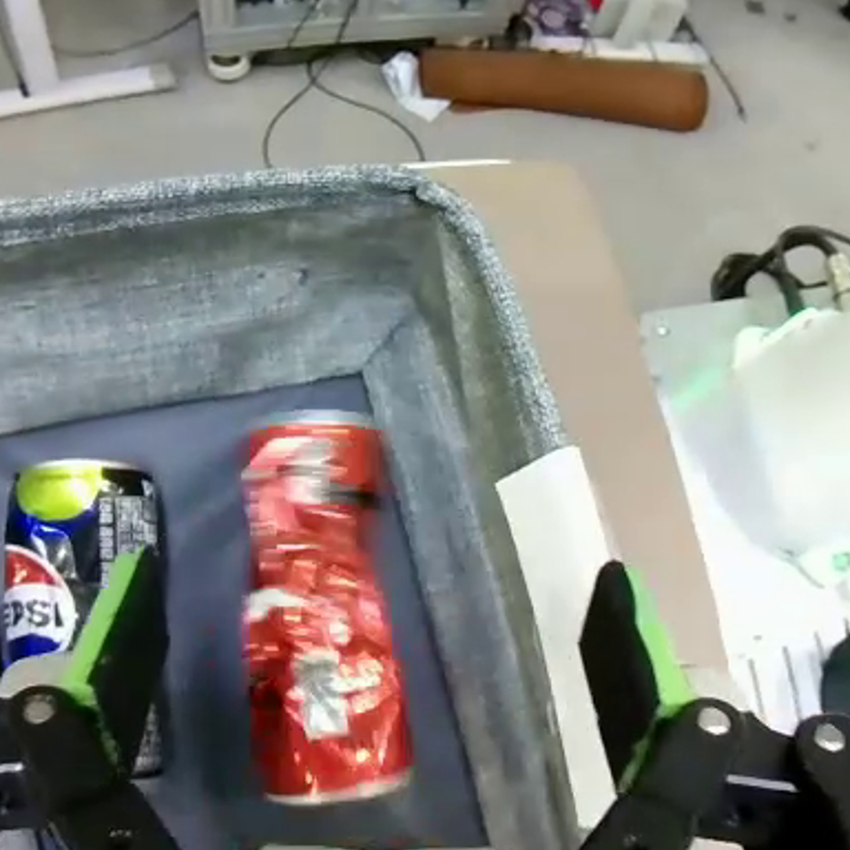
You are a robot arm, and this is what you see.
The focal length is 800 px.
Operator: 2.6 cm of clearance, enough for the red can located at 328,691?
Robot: No.
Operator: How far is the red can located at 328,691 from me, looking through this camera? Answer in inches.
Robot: 9.1 in.
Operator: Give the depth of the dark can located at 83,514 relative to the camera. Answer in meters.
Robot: 0.252 m.
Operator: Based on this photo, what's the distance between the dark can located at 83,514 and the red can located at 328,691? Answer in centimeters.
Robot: 9.7 cm.
